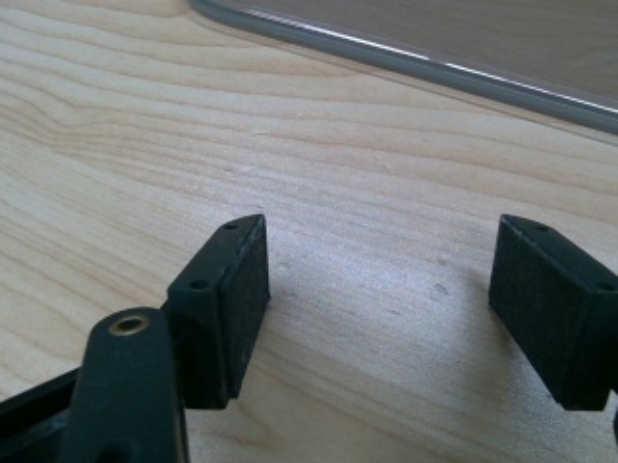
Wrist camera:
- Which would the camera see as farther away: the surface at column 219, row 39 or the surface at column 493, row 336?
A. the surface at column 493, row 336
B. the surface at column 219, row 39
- B
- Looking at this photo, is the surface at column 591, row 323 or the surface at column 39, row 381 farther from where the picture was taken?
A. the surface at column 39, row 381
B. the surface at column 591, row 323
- A
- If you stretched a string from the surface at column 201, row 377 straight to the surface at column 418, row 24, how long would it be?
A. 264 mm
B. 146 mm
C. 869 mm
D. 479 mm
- B
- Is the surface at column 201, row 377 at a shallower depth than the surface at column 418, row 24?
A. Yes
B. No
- A
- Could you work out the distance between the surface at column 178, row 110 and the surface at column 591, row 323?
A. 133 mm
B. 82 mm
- A
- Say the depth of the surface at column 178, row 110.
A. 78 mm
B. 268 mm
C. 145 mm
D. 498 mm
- C
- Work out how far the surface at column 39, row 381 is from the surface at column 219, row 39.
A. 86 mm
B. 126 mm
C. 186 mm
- B
